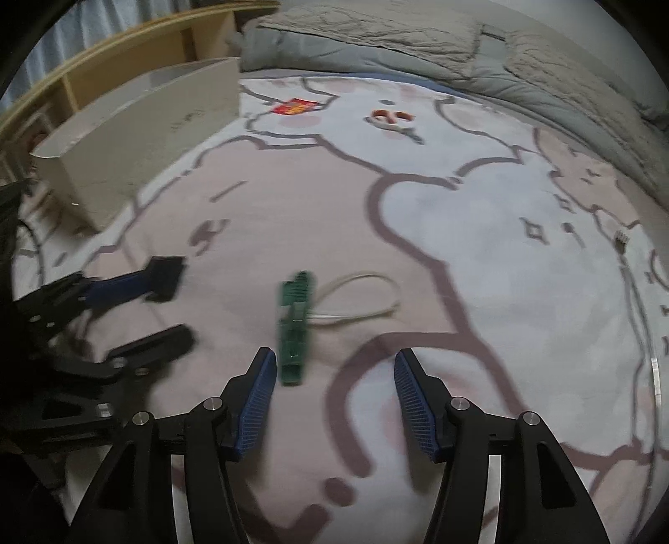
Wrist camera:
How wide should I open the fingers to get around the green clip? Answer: 1.6 cm.
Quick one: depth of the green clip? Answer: 12.5 cm.
